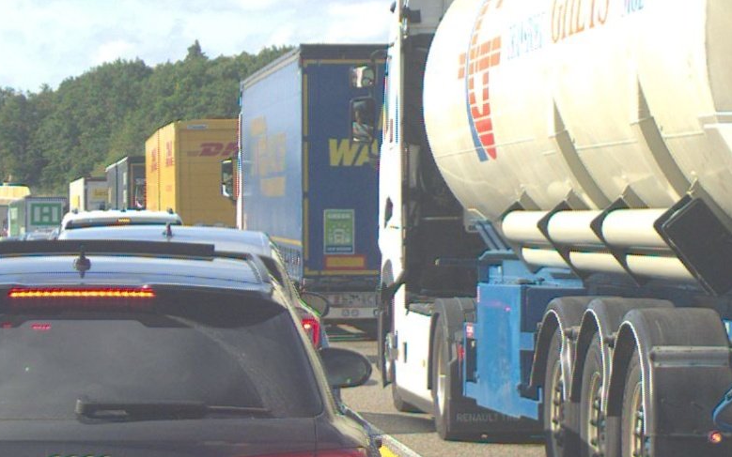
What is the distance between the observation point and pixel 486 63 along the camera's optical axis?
887 inches

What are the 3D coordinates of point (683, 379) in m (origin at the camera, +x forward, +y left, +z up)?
(15.05, -1.47, -0.70)

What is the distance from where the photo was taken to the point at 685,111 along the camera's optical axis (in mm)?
15176

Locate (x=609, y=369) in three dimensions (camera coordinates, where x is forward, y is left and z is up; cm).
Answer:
(1728, -130, -75)

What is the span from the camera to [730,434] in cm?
1480

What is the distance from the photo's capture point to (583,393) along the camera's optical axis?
1840cm

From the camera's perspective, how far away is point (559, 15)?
19160 millimetres

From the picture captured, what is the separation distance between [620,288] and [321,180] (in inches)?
892

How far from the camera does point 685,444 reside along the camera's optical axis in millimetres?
14899

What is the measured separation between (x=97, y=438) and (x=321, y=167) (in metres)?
34.3

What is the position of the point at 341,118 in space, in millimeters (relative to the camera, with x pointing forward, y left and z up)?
(42317, 321, 1429)

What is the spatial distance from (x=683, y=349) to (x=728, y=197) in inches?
28.8

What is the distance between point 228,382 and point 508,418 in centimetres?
1452

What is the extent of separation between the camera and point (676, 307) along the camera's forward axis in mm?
16664

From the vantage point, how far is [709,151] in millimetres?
15047

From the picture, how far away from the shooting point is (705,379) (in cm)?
1495
